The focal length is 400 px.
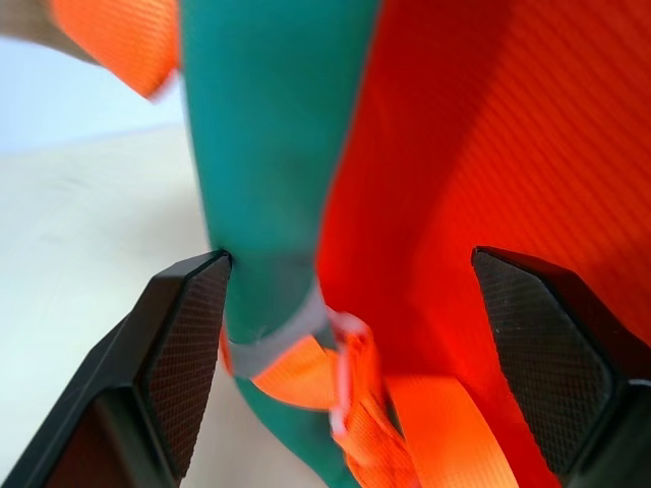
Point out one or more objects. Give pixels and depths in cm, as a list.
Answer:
- teal strap (271,154): 8.1 cm

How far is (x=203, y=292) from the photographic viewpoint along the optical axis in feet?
0.261

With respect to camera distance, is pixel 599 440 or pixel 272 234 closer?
pixel 599 440

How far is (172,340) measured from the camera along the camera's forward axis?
0.211 ft

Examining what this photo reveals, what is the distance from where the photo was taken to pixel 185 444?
0.239 ft

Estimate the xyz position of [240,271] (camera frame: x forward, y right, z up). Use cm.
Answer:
(9.8, -1.9, -0.7)

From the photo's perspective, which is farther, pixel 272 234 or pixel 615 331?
pixel 272 234

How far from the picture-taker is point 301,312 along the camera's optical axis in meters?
0.109

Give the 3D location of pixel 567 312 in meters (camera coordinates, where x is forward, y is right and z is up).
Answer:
(0.066, 0.041, -0.011)

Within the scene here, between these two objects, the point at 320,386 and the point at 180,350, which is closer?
the point at 180,350

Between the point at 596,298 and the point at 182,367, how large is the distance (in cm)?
7.5

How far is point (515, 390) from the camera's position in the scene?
87 mm

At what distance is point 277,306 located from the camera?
10.6cm

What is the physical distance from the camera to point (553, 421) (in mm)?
72

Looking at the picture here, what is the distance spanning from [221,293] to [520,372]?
6.6 centimetres

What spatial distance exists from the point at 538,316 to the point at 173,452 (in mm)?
69

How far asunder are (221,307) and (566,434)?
0.070 metres

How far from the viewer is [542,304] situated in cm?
7.2
